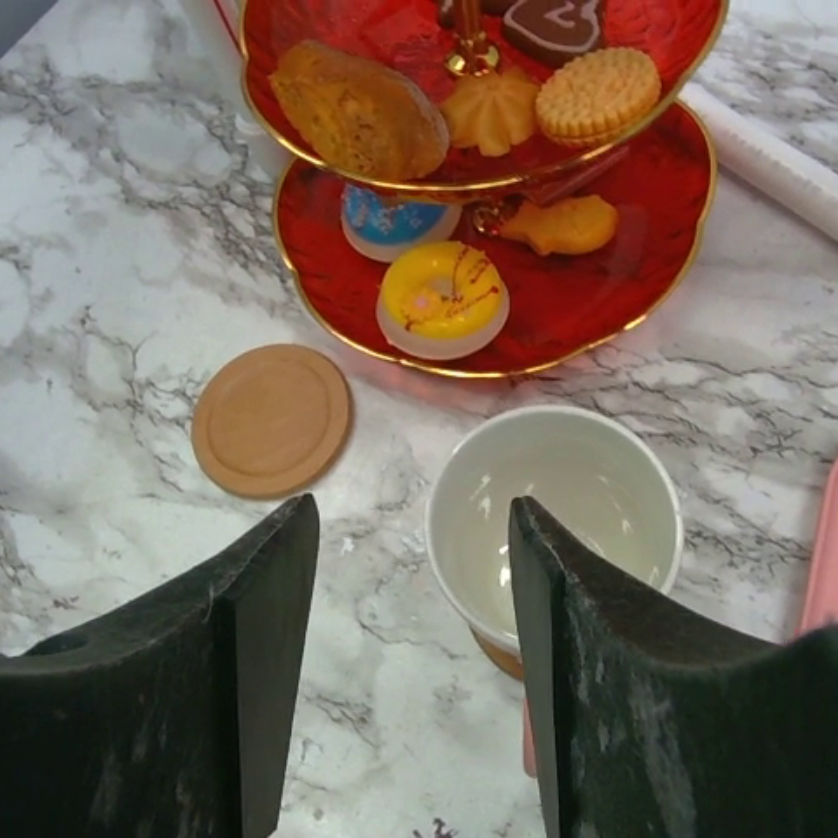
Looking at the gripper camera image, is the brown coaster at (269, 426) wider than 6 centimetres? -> Yes
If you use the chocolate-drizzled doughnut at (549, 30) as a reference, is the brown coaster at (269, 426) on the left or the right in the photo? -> left
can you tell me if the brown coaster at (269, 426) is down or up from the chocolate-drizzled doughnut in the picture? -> down
